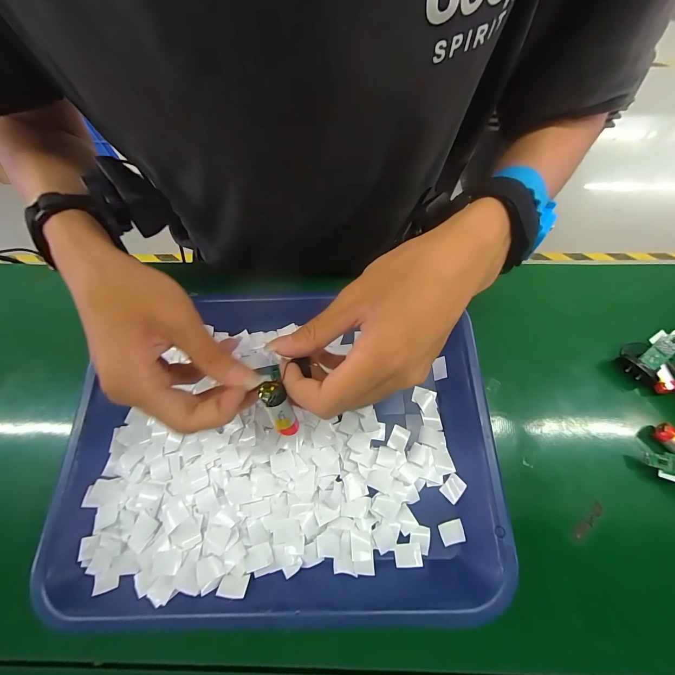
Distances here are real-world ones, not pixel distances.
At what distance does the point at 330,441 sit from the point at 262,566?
0.102 metres

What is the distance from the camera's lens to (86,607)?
0.223 metres

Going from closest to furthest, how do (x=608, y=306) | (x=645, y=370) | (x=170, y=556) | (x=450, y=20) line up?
(x=450, y=20), (x=170, y=556), (x=645, y=370), (x=608, y=306)

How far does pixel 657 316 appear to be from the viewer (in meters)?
0.395

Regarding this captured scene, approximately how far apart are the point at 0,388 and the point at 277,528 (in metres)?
0.310

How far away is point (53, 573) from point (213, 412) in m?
0.178

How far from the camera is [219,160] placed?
0.662 ft

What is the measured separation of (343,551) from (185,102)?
30.9 centimetres

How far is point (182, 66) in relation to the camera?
154 mm

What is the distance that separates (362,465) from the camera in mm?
266

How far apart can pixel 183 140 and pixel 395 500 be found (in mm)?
293

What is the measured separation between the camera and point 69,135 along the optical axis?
0.979 ft

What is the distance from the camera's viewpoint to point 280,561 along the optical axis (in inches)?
9.50

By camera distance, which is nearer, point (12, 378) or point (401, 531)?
point (401, 531)

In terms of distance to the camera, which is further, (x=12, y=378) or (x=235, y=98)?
(x=12, y=378)

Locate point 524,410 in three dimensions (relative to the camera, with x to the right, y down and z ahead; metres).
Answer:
(0.169, 0.066, 0.290)

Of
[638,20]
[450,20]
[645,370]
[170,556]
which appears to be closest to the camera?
[450,20]

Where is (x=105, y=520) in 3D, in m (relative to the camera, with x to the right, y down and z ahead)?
(-0.181, 0.144, 0.251)

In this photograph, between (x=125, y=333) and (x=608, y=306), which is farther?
(x=608, y=306)

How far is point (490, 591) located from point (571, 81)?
0.335m

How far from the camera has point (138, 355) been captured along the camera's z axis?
6.90 inches

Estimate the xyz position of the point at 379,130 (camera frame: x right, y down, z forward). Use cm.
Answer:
(2.5, -12.2, 18.9)

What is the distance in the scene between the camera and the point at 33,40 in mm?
171
